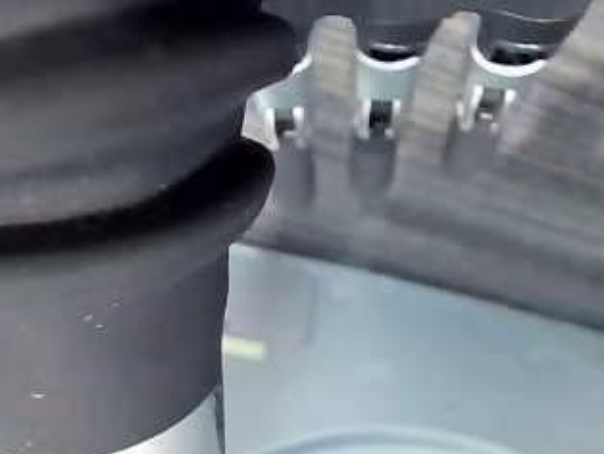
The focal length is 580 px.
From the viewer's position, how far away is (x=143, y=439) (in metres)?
0.066

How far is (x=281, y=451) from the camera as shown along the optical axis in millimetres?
377

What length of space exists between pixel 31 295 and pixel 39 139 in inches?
0.55

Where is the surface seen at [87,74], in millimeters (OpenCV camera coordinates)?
(-14, -10, 42)

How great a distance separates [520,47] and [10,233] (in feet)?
0.282

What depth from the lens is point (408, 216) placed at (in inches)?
19.45

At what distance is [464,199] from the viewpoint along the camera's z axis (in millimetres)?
483

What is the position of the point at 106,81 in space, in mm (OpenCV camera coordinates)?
(-13, -10, 43)

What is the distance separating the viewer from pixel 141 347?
0.058 metres

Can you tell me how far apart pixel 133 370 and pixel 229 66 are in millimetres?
31

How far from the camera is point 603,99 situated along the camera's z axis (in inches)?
16.98

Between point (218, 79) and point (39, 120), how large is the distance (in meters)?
0.013

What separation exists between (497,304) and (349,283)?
149mm

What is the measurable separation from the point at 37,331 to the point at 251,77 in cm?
2.9

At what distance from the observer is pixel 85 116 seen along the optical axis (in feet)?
0.142

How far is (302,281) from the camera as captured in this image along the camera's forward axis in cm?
51.6

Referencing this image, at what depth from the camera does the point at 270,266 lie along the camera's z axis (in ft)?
1.702

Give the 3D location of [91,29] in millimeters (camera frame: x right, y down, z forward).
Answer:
(-14, -13, 42)
